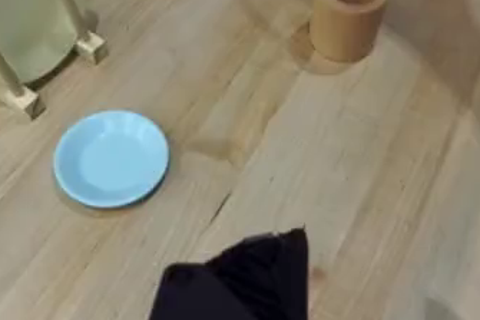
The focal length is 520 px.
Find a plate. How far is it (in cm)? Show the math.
Position in the image: (111, 157)
Endpoints: (53, 159), (168, 159)
Size in pixels = 168 − 53 = 115 px
Physical size ≈ 7.8 cm
Distance from the camera = focal length × physical size / size in pixels = 520 × 7.8 / 115 = 35.3 cm
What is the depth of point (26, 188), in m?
0.36
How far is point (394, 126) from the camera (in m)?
0.42
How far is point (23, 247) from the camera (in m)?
0.35
